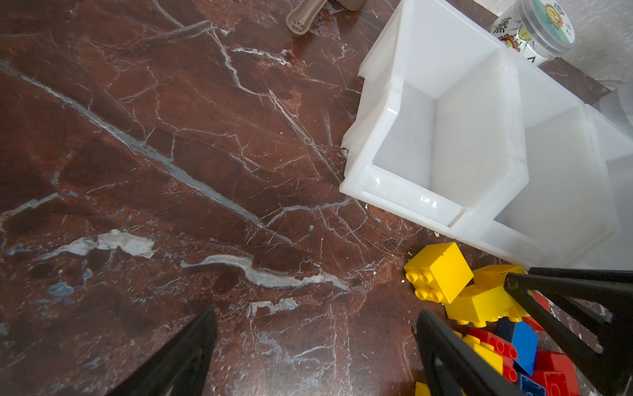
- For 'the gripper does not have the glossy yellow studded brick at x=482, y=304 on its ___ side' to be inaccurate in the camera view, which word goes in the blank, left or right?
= right
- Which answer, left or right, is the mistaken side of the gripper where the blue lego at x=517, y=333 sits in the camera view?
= left
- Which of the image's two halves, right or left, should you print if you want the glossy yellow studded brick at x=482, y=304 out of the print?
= left
